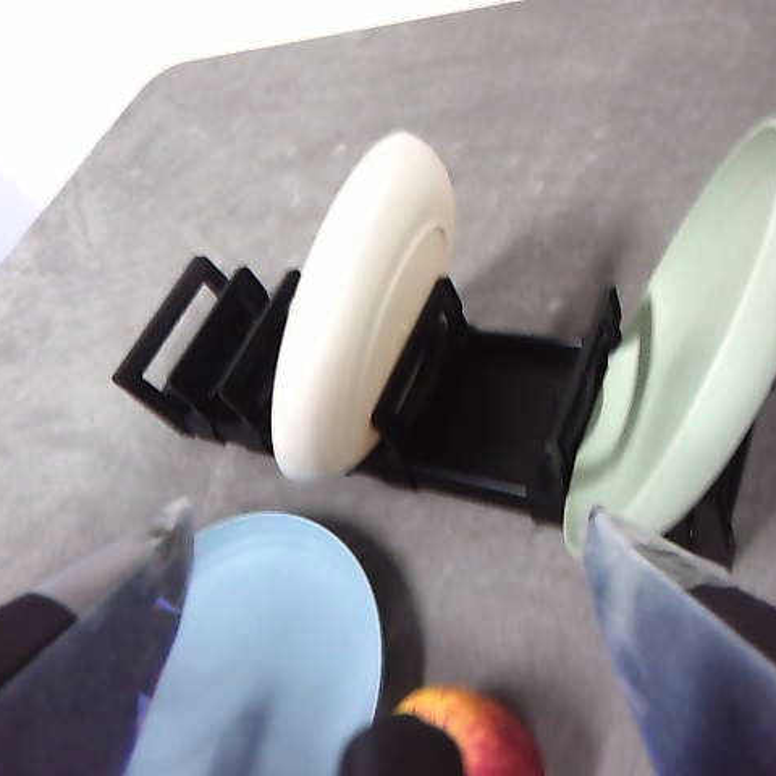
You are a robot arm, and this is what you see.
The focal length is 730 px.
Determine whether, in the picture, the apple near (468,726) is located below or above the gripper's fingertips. Below
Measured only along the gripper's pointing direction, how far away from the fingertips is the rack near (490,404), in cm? 31
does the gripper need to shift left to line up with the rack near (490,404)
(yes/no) No
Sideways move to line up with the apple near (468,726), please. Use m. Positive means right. 0.03
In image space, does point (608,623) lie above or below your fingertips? Below
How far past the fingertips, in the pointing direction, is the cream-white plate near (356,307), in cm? 20
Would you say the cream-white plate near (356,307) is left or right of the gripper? left
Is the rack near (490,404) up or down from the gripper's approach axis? down
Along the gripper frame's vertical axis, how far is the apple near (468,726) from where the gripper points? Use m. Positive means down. 0.17
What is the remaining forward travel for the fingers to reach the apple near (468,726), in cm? 11
